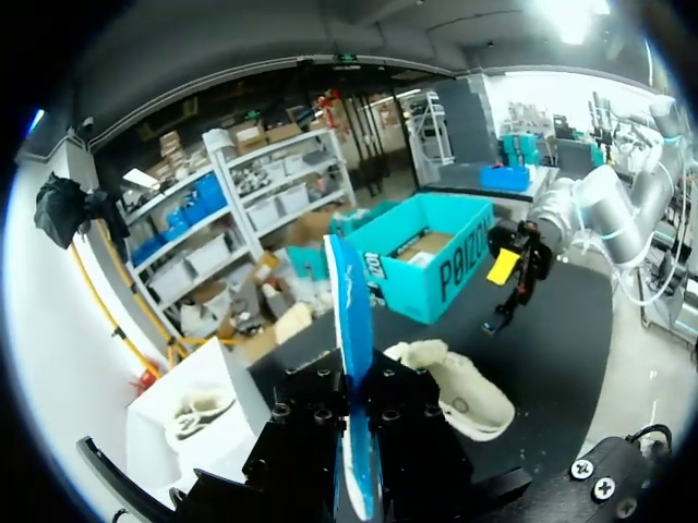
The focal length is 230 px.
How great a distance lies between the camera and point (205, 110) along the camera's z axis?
2.203m

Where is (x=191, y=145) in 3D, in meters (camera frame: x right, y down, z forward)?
(-2.395, -1.783, 2.264)

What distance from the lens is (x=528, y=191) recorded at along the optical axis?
1.018 metres

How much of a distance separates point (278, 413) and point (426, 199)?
813 millimetres

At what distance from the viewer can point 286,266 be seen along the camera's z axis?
2.087 metres

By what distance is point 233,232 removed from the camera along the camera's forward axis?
194.7 centimetres

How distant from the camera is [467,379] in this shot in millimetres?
301

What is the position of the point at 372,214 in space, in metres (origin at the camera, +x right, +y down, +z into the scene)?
(0.100, -0.430, 1.730)

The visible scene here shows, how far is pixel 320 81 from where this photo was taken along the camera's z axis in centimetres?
243.0

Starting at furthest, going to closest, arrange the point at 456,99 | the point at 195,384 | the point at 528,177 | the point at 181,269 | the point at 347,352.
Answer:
the point at 181,269
the point at 456,99
the point at 528,177
the point at 195,384
the point at 347,352

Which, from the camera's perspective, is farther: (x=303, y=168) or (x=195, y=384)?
(x=303, y=168)

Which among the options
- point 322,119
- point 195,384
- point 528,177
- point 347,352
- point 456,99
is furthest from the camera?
point 322,119

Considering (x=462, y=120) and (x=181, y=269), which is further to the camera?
(x=181, y=269)

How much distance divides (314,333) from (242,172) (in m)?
1.876

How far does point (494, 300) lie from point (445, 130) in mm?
3804

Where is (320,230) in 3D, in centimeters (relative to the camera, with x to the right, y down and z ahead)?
(-31.8, -32.3, 183.3)

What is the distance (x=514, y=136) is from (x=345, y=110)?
1816 millimetres

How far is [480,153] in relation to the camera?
1.367 m

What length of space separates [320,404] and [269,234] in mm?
2502

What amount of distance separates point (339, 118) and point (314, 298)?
1.988 metres

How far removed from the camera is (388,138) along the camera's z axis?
3.471 metres

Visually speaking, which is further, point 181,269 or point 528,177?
point 181,269

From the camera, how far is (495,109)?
4163 mm
